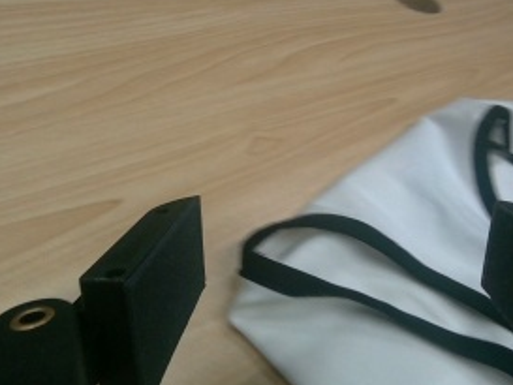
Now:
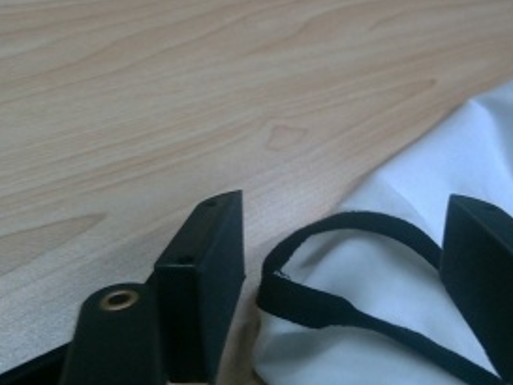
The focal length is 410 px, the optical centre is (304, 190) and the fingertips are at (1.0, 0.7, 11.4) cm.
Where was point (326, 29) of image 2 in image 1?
[302, 62]
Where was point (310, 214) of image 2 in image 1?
[284, 202]
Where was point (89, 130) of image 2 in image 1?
[111, 142]
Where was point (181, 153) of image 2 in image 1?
[180, 157]
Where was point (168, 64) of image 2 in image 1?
[171, 94]
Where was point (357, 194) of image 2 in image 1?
[321, 195]
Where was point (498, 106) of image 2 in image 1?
[448, 120]
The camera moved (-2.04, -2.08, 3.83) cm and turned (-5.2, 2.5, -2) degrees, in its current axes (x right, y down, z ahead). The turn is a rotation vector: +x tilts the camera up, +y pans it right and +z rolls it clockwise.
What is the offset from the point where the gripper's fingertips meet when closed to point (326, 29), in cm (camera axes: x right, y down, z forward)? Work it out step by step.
Same point in image 1: (302, 62)
Lens distortion: small
Without the rotation = (302, 62) rotated by (5.2, -2.5, 2) degrees = (289, 19)
Disparity in x = 289 - 326 = -37 px
Pixels from centre = 289 - 304 = -15 px
Depth = (focal length * move right - pixels from centre * move ahead) / disparity = (410 * (-2.04) - (-15) * 3.83) / (-37) = (-836.4 - (-57.45)) / (-37) = -778.95 / (-37) = 21.1 cm
Right of the camera = (x - centre x) * depth / focal length = (326 - 304) * 21.1 / 410 = 1.1 cm
Down from the camera = (y - centre y) * depth / focal length = (29 - 190) * 21.1 / 410 = -8.3 cm
From the fingertips = (right, down, depth) - fingertips = (1.1, -8.3, 21.1) - (1.0, 0.7, 11.4) = (0.1, -9.0, 9.7) cm
Between the fingers? no
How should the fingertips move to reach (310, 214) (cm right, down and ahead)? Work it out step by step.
Same point in image 1: (284, 202)
Lens distortion: small
Without the rotation = (284, 202) rotated by (5.2, -2.5, 2) degrees = (266, 164)
Disparity in y = 164 - 214 = -50 px
Pixels from centre = 164 - 190 = -26 px
Depth = (focal length * move down - pixels from centre * move ahead) / disparity = (410 * (-2.08) - (-26) * 3.83) / (-50) = (-852.8 - (-99.58)) / (-50) = -753.22 / (-50) = 15.1 cm
Right of the camera = (x - centre x) * depth / focal length = (310 - 304) * 15.1 / 410 = 0.2 cm
Down from the camera = (y - centre y) * depth / focal length = (214 - 190) * 15.1 / 410 = 0.9 cm
From the fingertips = (right, down, depth) - fingertips = (0.2, 0.9, 15.1) - (1.0, 0.7, 11.4) = (-0.8, 0.2, 3.7) cm
Between the fingers? no
